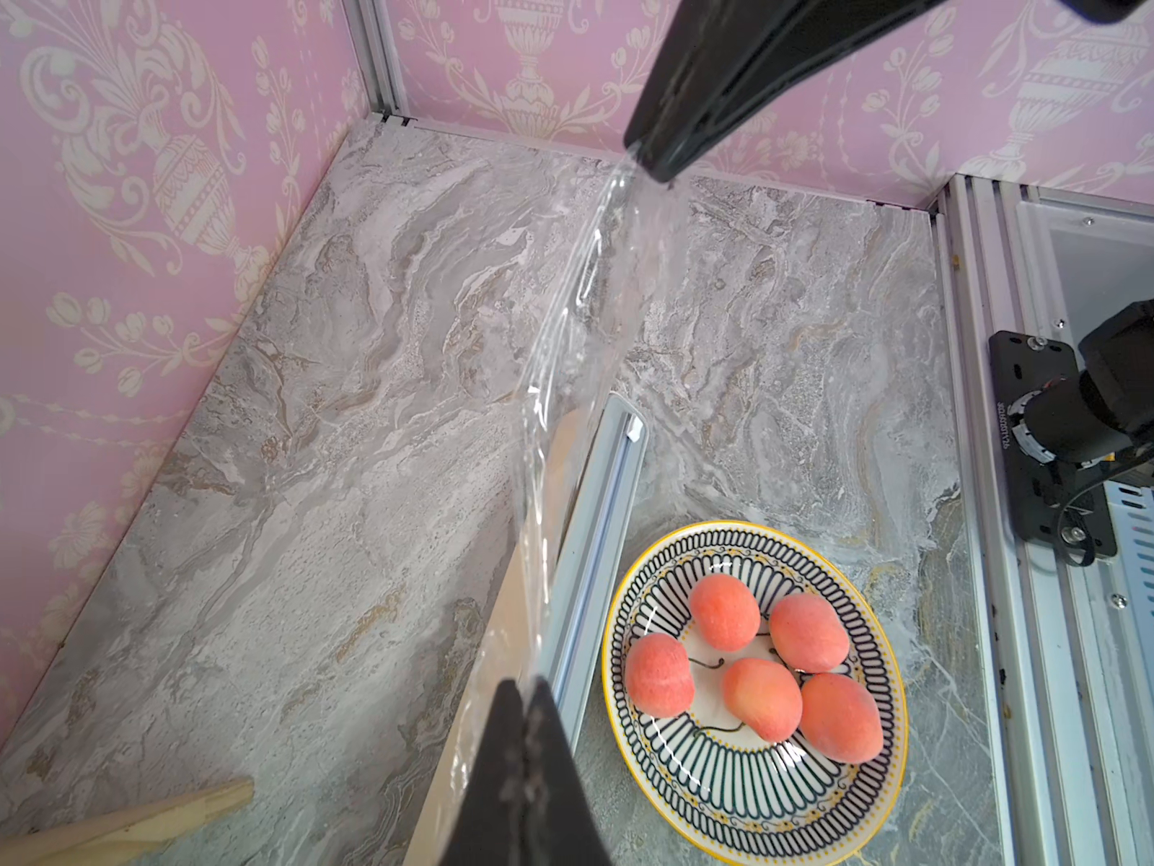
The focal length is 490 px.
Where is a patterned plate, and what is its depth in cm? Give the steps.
Location: (753, 798)
Endpoints: (604, 693), (903, 693)
Span in the image = 903 - 604 = 299 px
True span ≈ 20.7 cm
Depth = focal length * true span / span in the image = 490 * 20.7 / 299 = 33.9 cm
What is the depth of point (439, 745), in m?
0.36
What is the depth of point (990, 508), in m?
0.42
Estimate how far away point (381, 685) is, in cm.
37.4
